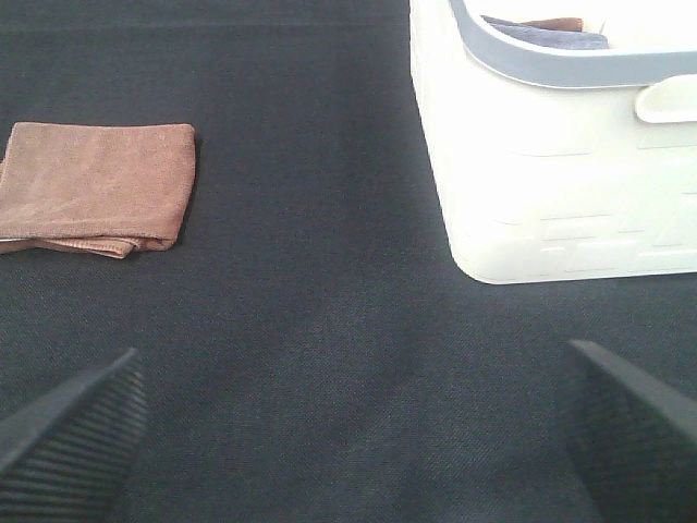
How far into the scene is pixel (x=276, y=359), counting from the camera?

0.390 m

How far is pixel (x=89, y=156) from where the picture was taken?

0.510 m

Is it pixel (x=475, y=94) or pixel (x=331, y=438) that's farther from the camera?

pixel (x=331, y=438)

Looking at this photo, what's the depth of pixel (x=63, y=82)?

0.599 m

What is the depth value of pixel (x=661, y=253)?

0.391 m

